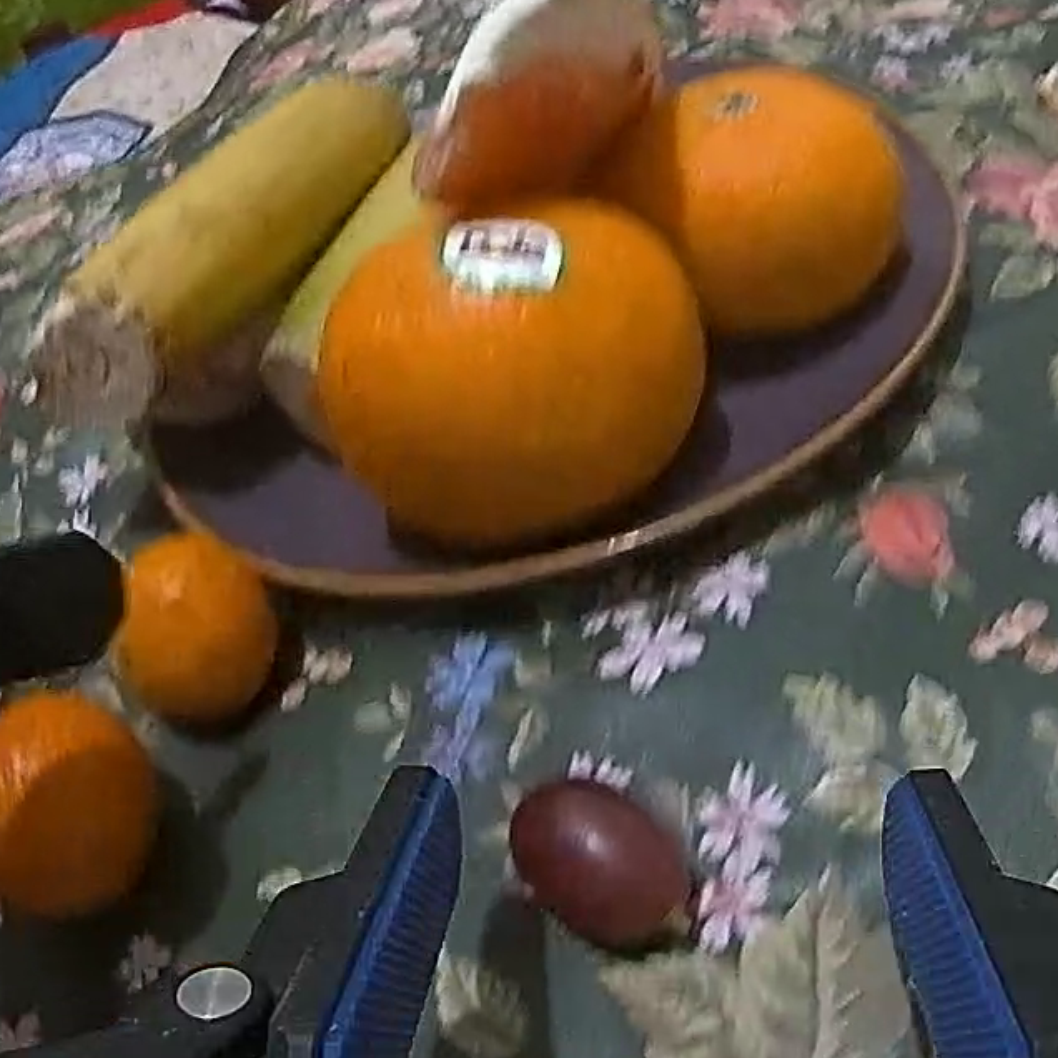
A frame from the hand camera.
### Drag the shallow brown glazed plate seen at (791, 401) horizontally toward the nearest side edge of the frame. Which of its sides is at the back, left or right?
Left.

### For someone being photographed and looking back at this camera, is the shallow brown glazed plate seen at (791, 401) on their right or left?
Left.

